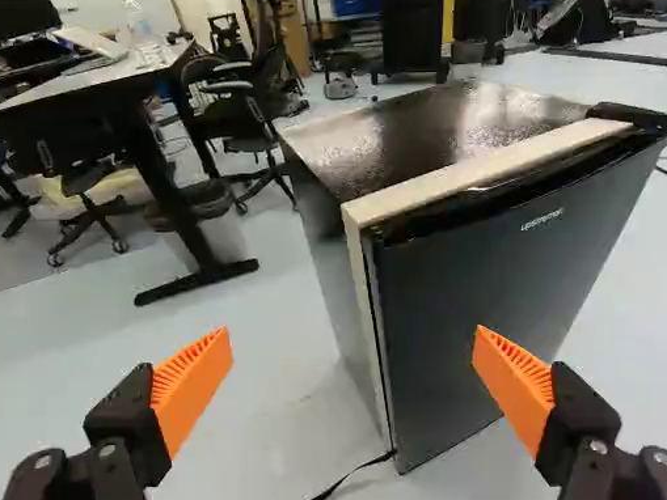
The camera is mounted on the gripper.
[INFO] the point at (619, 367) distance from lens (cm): 88.6
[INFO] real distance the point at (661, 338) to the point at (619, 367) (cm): 21.4
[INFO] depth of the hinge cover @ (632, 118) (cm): 41.0
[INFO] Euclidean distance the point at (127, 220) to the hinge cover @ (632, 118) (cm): 251.6
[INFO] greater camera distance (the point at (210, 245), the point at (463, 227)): point at (210, 245)
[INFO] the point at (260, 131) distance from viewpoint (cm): 160.6
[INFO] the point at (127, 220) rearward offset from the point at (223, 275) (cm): 67.6
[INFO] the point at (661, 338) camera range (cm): 93.0
